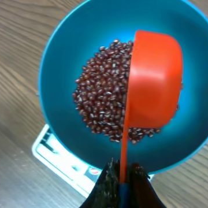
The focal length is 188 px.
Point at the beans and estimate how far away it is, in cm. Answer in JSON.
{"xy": [98, 100], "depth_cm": 20.7}
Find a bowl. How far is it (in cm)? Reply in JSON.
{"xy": [61, 75], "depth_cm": 19.8}
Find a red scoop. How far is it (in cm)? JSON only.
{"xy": [154, 78], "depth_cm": 11.0}
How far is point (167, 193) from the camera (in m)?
0.247
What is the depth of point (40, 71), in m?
0.170
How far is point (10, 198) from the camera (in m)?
0.267
